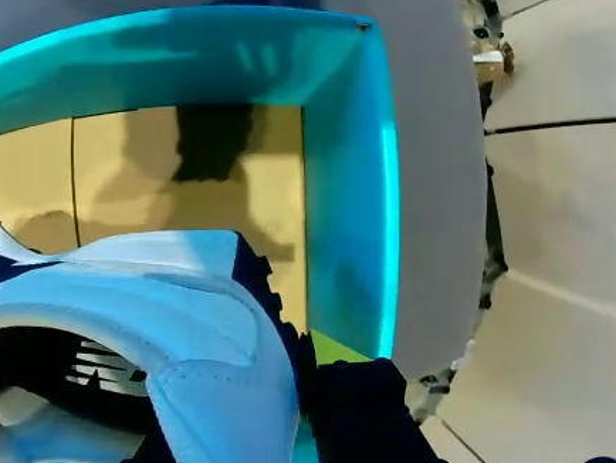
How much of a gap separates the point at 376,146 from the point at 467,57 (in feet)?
0.999

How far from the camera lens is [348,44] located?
133 mm

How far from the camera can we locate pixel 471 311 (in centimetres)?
35.4

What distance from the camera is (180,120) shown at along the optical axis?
0.225m

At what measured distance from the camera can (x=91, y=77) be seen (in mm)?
130

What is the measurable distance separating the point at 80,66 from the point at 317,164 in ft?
0.585

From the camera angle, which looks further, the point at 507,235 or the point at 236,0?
the point at 507,235

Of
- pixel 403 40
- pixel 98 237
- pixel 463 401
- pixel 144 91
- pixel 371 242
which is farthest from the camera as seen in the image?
pixel 463 401

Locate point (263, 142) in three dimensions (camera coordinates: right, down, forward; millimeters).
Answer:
(-38, -76, 247)

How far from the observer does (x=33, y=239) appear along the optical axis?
0.645 ft

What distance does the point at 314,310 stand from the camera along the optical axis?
0.261 meters

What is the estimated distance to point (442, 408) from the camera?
1253mm

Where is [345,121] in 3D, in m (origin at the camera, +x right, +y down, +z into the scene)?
(0.022, -0.063, 0.164)

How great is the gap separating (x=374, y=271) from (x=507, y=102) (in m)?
1.300

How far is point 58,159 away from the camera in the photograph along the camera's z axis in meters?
0.195

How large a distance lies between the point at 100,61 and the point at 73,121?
0.126 meters

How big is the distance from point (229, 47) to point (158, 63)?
1.74 inches

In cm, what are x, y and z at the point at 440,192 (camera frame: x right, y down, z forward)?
(14.9, -4.2, 31.0)

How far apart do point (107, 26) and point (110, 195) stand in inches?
6.44

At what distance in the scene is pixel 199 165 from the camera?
0.235 meters

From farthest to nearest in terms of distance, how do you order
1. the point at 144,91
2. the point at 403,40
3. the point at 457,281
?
1. the point at 457,281
2. the point at 403,40
3. the point at 144,91

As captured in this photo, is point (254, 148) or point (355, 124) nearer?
point (355, 124)
